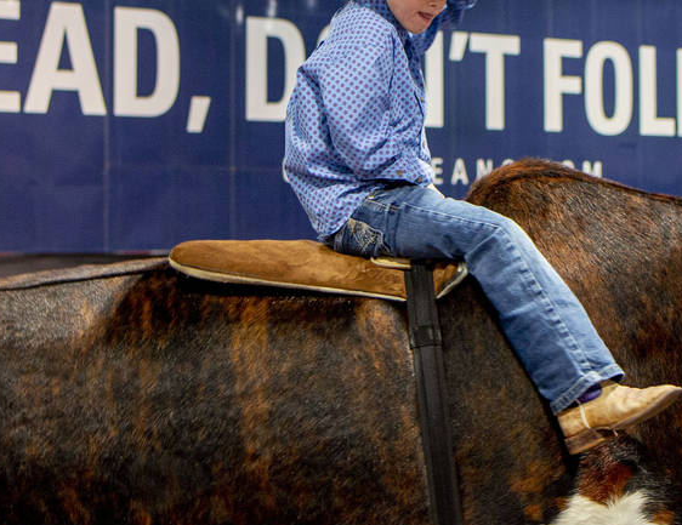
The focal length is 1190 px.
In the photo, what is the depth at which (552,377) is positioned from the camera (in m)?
2.17

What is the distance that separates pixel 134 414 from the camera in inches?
88.5

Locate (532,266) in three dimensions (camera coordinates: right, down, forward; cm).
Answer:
(35, 1, 220)

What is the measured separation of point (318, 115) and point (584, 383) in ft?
2.47

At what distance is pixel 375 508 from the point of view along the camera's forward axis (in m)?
2.22

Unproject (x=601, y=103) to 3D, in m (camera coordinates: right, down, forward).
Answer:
(1.83, -1.11, 8.35)

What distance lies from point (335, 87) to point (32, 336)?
76 cm

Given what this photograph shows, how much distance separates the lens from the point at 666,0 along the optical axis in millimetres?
8577

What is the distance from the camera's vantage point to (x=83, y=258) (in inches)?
272

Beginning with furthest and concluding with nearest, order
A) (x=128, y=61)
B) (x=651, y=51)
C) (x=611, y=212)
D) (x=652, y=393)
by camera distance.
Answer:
(x=651, y=51)
(x=128, y=61)
(x=611, y=212)
(x=652, y=393)

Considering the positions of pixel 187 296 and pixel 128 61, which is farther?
pixel 128 61

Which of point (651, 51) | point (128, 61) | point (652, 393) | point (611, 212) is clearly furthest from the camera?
point (651, 51)

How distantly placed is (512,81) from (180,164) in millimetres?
2377

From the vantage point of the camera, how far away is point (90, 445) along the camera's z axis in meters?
2.24

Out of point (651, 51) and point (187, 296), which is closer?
point (187, 296)

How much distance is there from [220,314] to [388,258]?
0.34m

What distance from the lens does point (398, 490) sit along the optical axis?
87.1 inches

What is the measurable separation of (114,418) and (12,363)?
0.23m

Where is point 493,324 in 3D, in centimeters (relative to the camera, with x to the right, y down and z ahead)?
(29, 12, 228)

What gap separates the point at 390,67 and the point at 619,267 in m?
0.61

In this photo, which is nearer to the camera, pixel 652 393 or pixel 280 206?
pixel 652 393

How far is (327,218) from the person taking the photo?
2.39m

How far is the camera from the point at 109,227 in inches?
272
